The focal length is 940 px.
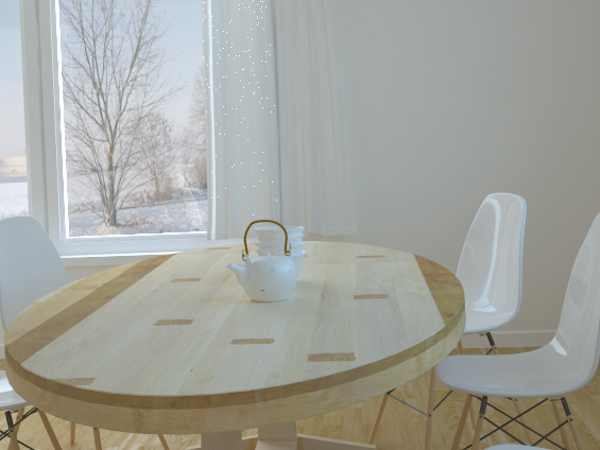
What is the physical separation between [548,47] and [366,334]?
3232 mm

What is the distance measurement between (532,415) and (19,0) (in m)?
3.39

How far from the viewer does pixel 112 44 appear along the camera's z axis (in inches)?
200

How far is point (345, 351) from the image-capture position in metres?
1.93

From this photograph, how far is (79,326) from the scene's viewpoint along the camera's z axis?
2283 mm

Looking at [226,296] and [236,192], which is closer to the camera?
[226,296]

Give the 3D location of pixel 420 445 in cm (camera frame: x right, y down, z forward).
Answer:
(43, 79, 360)

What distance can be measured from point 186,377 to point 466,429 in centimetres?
221

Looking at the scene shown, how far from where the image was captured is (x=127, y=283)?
2.90 m

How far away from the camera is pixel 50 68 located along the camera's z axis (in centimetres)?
510

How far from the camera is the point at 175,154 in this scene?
16.8 feet

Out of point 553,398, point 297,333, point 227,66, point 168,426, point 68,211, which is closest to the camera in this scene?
point 168,426

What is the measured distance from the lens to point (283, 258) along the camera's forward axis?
8.26ft

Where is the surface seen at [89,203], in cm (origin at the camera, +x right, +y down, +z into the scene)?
(-117, -12, 519)

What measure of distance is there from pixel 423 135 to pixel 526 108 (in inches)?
21.3

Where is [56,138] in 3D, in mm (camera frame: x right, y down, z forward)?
(-1354, -475, 5152)

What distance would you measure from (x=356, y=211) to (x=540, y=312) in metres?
1.06

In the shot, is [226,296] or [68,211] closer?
[226,296]

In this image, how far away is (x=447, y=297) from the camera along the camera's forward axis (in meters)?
2.46

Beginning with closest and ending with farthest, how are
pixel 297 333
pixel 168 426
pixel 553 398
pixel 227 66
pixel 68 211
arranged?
1. pixel 168 426
2. pixel 297 333
3. pixel 553 398
4. pixel 227 66
5. pixel 68 211

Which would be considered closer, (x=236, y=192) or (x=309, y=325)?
(x=309, y=325)

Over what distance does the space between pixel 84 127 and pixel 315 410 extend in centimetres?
372

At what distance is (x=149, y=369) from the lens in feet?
6.04
